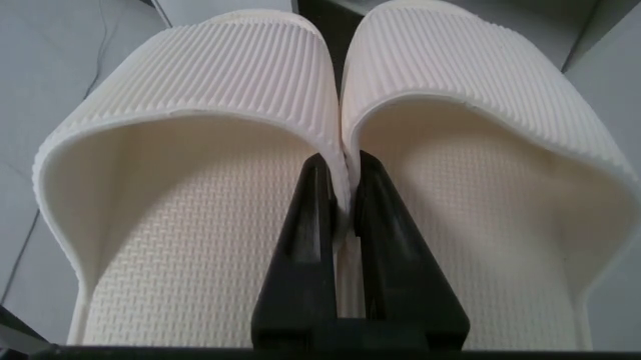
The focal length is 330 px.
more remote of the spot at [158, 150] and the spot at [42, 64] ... spot at [42, 64]
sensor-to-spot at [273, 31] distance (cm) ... 17.5
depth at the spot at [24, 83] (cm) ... 120.2
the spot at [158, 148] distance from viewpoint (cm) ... 19.2
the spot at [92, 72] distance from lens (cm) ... 118.4
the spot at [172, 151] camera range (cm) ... 19.7
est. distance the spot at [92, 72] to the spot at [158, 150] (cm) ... 128.1
